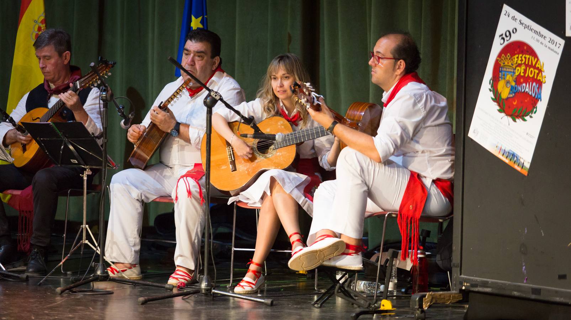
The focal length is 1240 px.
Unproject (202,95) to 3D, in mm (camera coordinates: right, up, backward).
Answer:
(-555, 430, -8312)

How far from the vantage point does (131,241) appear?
7.75 meters

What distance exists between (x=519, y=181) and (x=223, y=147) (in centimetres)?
292

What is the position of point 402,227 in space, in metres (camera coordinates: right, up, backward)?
(0.56, -0.32, -5.90)

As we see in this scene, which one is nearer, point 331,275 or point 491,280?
point 491,280

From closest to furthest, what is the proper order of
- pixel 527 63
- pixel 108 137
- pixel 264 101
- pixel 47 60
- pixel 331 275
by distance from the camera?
pixel 527 63 → pixel 331 275 → pixel 264 101 → pixel 47 60 → pixel 108 137

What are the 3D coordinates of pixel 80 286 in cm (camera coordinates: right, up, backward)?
(-116, -72, -702)

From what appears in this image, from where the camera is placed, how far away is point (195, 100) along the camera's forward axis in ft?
27.2

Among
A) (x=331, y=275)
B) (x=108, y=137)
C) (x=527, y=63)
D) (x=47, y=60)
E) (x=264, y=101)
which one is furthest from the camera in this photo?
(x=108, y=137)

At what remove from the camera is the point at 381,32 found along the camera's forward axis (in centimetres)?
891

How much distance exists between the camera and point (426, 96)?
6.08 m

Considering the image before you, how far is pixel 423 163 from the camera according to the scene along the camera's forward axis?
20.1ft

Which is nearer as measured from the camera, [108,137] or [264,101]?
[264,101]

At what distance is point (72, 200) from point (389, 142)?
255 inches

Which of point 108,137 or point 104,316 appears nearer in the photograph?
point 104,316

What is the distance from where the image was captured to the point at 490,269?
492 centimetres

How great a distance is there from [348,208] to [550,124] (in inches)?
50.2

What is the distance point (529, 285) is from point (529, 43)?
36.4 inches

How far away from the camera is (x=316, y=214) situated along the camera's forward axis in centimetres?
598

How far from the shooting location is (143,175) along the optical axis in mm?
7984

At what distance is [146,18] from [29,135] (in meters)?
2.95

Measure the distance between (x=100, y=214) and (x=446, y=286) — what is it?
1976 millimetres

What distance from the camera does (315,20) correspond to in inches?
388
